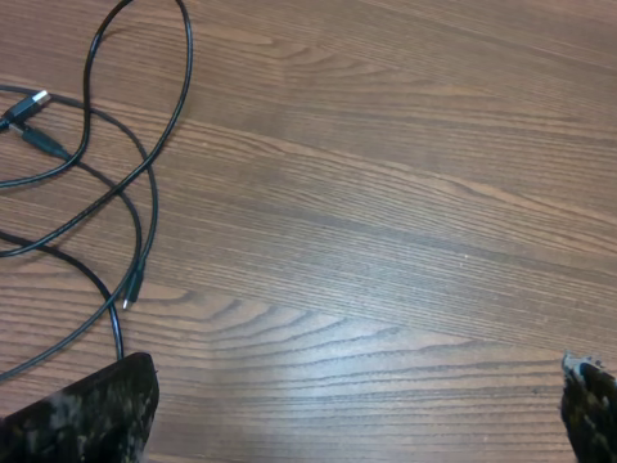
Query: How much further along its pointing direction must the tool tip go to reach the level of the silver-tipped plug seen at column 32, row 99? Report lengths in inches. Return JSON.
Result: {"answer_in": 11.9}
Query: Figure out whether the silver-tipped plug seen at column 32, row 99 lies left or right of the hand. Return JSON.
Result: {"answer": "left"}
